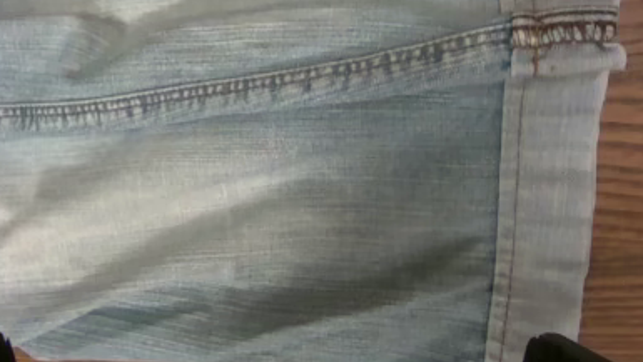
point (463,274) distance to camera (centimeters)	25.2
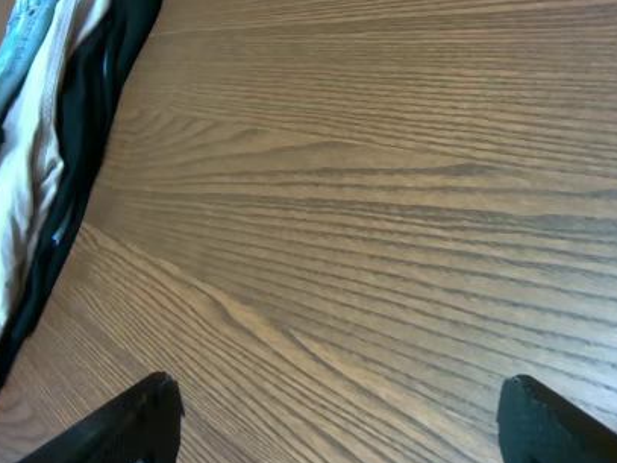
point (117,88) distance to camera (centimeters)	53.3
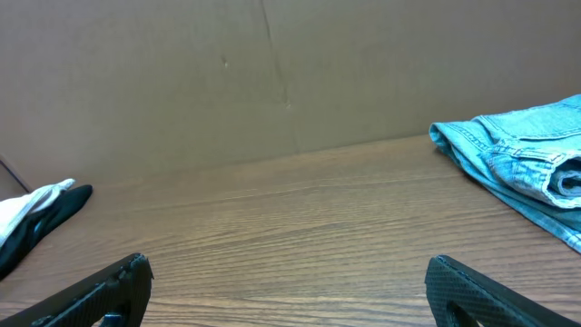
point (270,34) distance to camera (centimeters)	53.6
